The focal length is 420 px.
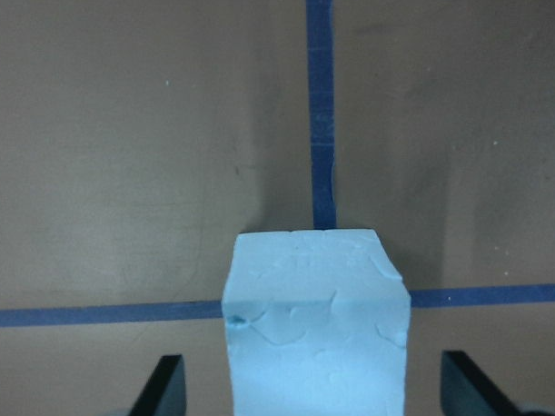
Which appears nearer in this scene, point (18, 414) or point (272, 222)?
point (272, 222)

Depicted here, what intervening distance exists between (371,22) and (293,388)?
0.134 meters

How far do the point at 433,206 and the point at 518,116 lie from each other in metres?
0.048

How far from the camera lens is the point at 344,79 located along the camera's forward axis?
0.164 metres

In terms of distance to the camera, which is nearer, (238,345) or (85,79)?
(238,345)

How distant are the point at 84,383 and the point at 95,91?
146 mm

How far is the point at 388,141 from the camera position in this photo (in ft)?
0.564

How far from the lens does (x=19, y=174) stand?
179mm

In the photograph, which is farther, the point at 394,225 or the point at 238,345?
the point at 394,225

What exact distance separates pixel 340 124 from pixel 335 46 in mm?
30

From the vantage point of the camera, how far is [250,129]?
17.1cm

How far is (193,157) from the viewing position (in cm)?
17.5

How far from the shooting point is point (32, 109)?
0.170m

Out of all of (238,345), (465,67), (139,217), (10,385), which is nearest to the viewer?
(238,345)

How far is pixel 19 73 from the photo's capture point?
166 millimetres

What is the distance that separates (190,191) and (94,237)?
0.162 ft

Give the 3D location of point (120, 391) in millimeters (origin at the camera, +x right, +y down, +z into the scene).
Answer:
(-81, 94, 216)

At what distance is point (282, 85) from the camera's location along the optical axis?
16.5 centimetres

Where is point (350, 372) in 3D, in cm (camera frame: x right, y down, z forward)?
(2.4, 5.4, 13.8)

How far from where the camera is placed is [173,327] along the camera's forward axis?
0.202 metres

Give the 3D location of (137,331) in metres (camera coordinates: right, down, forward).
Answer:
(-0.068, 0.060, 0.203)

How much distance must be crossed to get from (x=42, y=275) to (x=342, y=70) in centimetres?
16.1

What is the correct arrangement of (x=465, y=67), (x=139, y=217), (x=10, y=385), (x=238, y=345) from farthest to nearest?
(x=10, y=385), (x=139, y=217), (x=465, y=67), (x=238, y=345)
